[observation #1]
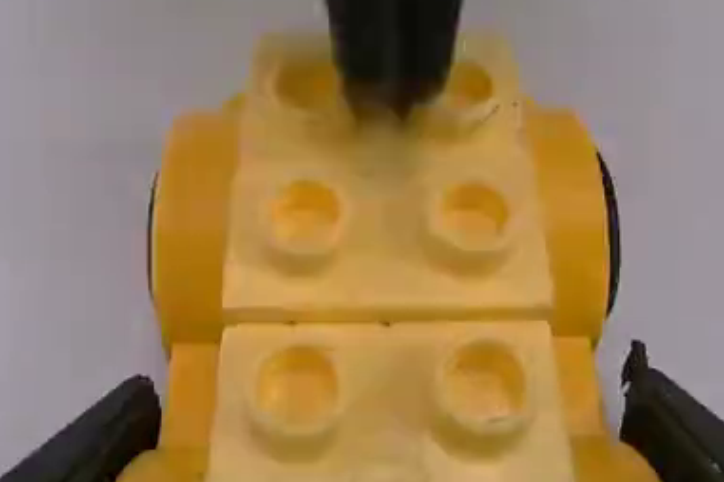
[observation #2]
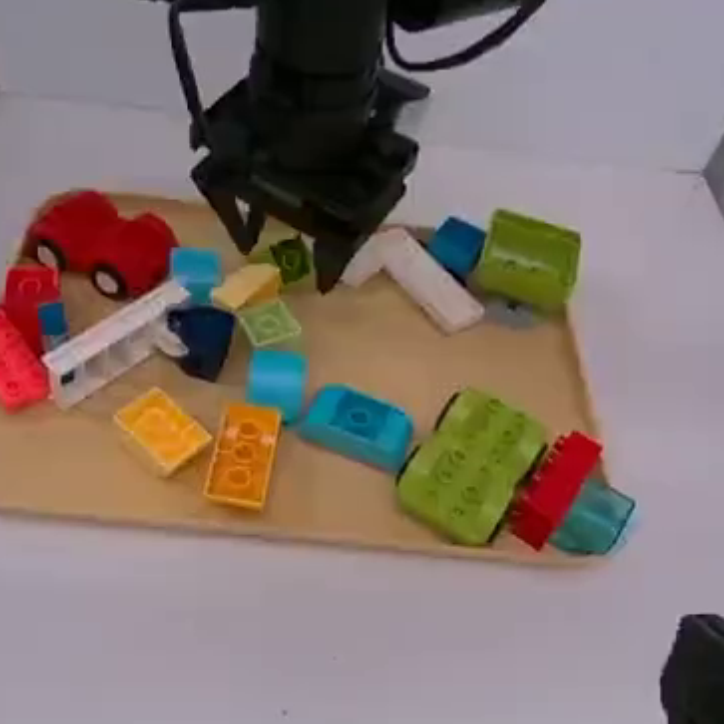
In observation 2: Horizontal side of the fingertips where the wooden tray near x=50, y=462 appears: left
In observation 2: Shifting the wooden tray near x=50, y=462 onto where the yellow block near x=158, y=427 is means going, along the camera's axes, 6 centimeters to the right, 2 centimeters up and 0 centimeters back.
